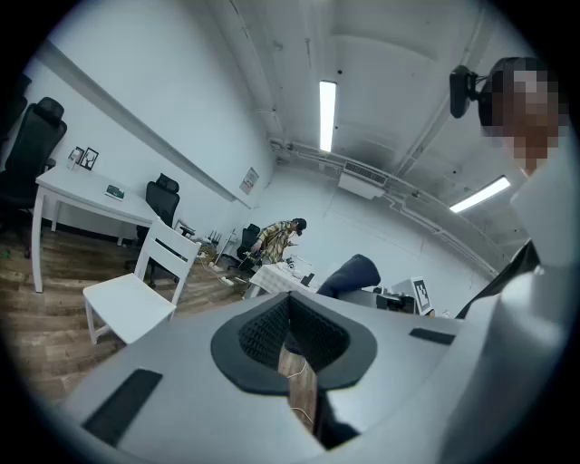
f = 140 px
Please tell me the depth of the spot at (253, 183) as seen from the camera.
About 308.8 centimeters.
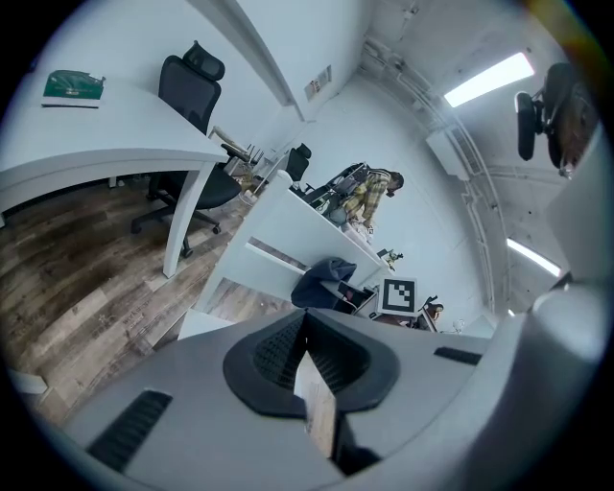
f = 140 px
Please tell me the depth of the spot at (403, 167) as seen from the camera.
About 220.4 centimeters.
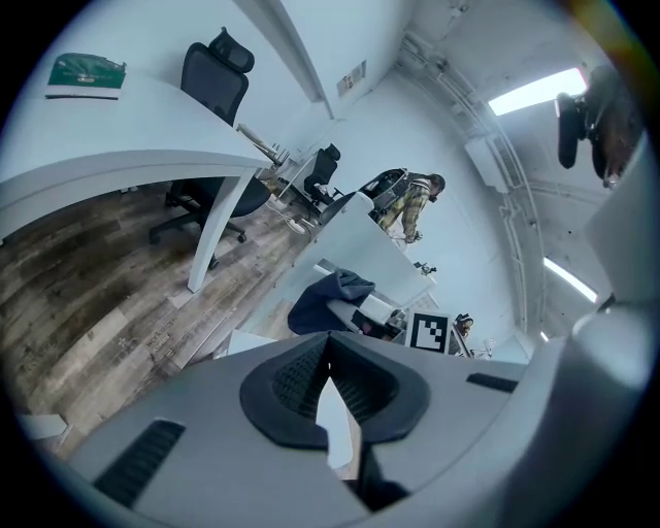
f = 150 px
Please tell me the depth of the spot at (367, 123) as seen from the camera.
About 202.8 centimeters.
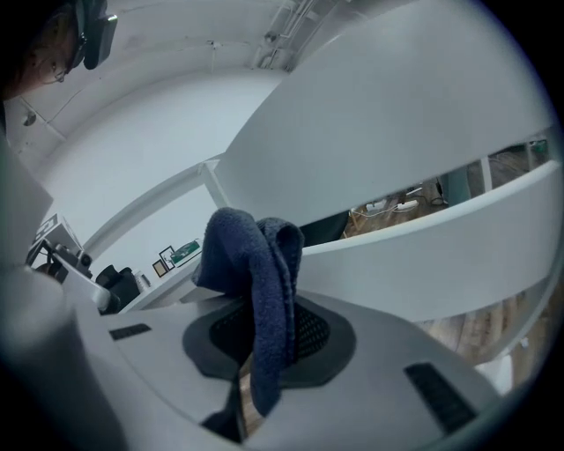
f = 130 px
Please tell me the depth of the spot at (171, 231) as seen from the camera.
About 111.1 centimeters.
